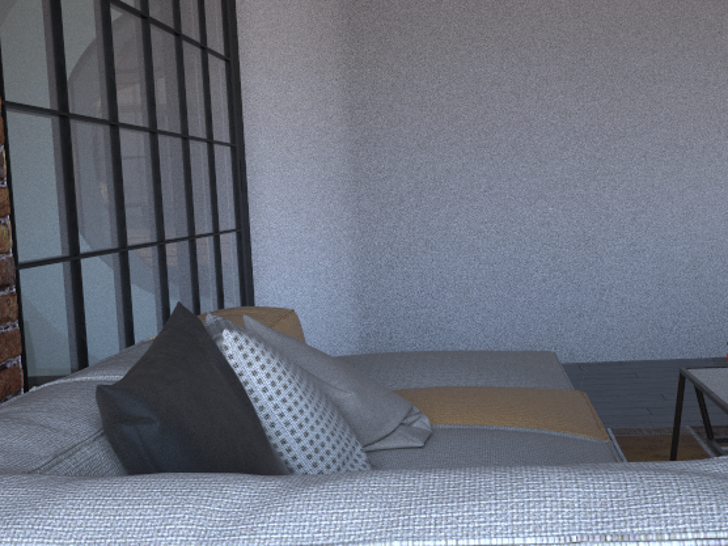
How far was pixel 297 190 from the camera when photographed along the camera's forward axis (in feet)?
20.3

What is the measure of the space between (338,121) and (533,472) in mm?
5160

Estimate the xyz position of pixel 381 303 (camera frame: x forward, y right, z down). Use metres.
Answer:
(6.19, 0.09, 0.16)

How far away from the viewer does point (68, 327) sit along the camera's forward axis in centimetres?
299

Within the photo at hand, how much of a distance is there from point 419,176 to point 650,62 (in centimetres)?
130

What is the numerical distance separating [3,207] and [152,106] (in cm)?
182

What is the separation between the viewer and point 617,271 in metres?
6.06

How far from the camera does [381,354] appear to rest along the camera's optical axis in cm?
387

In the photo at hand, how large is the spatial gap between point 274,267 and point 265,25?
1280 millimetres

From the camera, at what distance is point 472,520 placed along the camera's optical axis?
1013 mm

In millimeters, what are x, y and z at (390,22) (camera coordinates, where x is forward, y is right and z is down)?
(6084, 138, -1299)

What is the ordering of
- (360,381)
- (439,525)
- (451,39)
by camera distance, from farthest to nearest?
(451,39), (360,381), (439,525)

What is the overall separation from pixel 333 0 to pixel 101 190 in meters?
3.09

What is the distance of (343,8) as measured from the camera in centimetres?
610

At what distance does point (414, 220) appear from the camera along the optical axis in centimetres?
614

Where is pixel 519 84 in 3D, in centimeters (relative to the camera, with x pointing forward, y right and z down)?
(604, 80, -97)

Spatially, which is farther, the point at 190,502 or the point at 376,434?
the point at 376,434

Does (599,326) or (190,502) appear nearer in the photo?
(190,502)

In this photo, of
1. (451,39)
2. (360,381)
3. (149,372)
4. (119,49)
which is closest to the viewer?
(149,372)

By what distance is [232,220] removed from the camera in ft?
16.7

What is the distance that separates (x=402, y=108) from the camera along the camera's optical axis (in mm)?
6108

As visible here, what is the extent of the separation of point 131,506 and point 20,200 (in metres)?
1.78

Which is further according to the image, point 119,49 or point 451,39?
point 451,39
